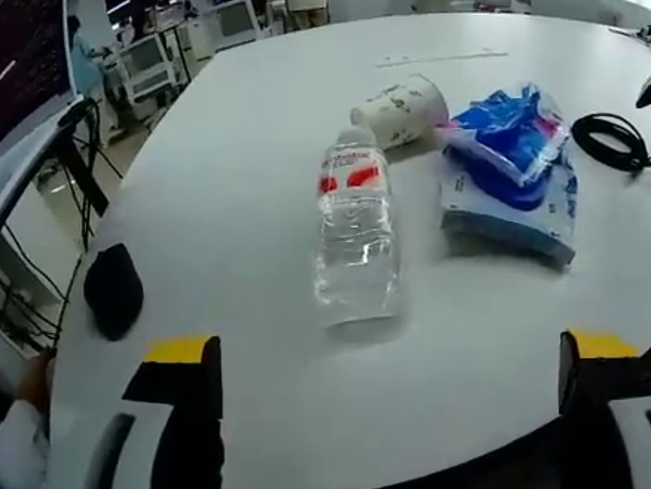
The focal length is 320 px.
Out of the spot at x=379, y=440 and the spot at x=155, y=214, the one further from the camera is the spot at x=155, y=214.
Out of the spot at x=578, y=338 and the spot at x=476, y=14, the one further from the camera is the spot at x=476, y=14.
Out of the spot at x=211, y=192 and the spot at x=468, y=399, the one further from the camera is the spot at x=211, y=192.
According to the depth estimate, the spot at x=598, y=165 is 230 millimetres from the camera.
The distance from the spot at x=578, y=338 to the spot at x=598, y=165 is 280 millimetres.
